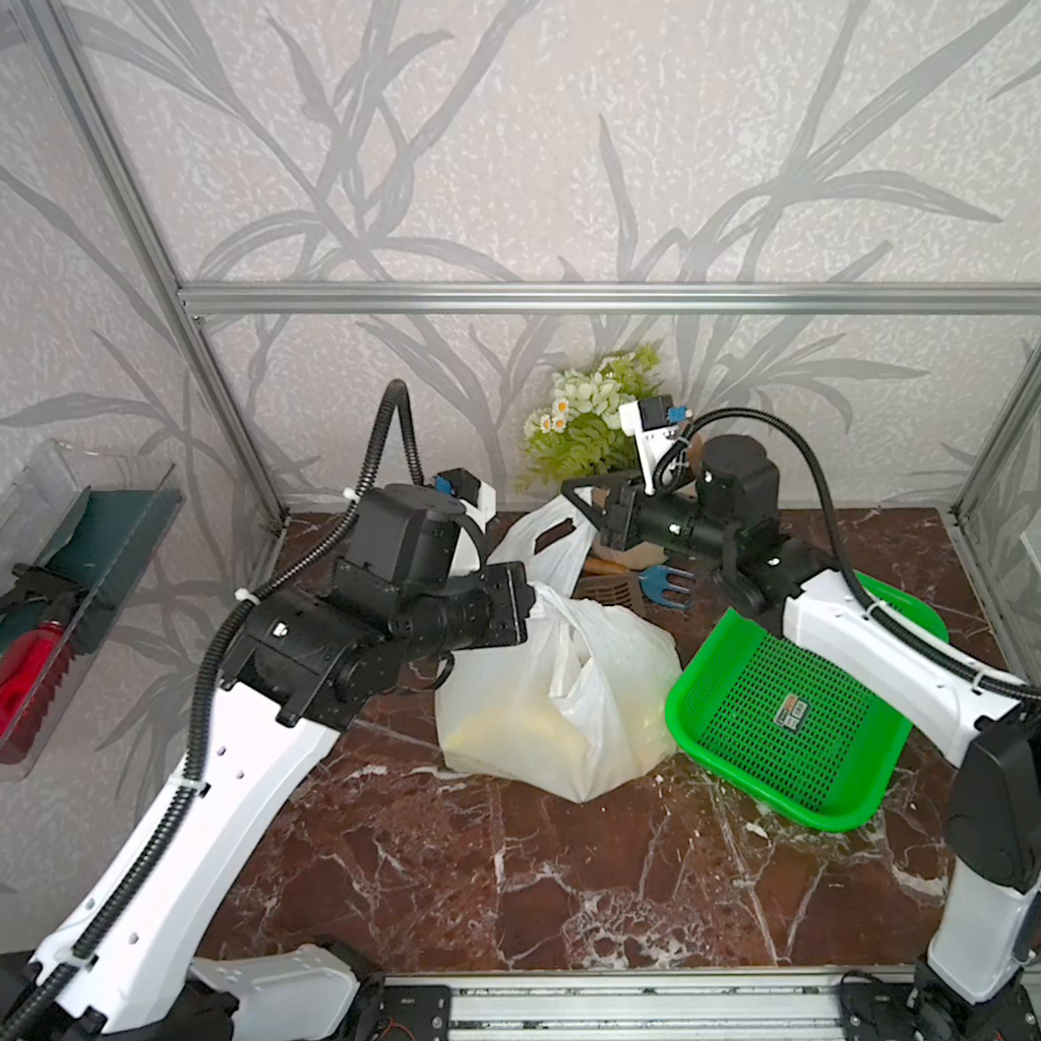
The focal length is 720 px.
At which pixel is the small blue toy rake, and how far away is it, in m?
(649, 581), 1.113 m
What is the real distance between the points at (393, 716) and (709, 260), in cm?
74.1
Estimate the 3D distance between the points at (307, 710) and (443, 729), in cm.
46.9
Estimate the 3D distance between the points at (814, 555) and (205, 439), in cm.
89.3
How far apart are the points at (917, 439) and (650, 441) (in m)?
0.676
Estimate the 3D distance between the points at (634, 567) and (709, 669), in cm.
23.9
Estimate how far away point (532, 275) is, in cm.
95.9
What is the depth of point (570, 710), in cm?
75.6
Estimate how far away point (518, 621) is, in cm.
56.6
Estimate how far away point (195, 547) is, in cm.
104.5
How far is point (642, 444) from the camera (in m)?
0.693
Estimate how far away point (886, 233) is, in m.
0.923
